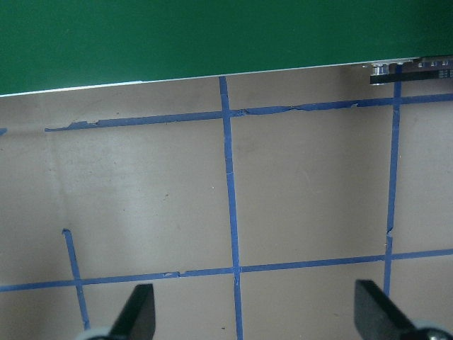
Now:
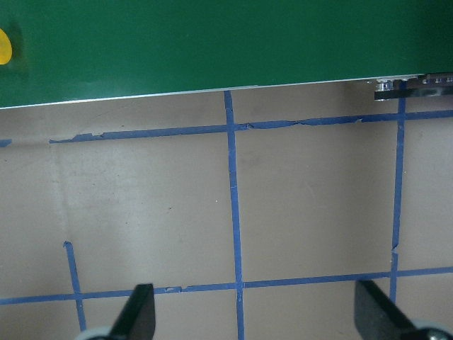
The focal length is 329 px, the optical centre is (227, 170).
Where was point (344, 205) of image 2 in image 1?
[339, 190]
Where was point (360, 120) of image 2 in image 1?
[356, 105]
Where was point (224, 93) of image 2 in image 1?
[219, 79]
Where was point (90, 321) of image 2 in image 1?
[91, 307]
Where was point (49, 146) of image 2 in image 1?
[44, 135]
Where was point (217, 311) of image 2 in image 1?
[215, 295]
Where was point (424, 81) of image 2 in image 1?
[419, 65]
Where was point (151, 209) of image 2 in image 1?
[148, 196]
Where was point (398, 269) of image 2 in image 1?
[393, 252]
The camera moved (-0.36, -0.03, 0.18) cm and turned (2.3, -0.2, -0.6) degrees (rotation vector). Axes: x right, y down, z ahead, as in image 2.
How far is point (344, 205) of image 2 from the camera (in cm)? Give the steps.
Same point in image 1: (339, 190)
Lens distortion: small
With the camera's turn undone = (339, 190) rotated by (-2.3, 0.2, 0.6) degrees = (340, 205)
Parallax in x = 340 - 344 = -4 px, too small to triangulate
Depth ≈ 47.9 cm
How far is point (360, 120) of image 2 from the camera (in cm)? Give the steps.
Same point in image 1: (356, 105)
Lens distortion: small
With the camera's turn undone = (356, 105) rotated by (-2.3, 0.2, 0.6) degrees = (357, 120)
Parallax in x = 357 - 360 = -3 px, too small to triangulate
Depth ≈ 45.5 cm
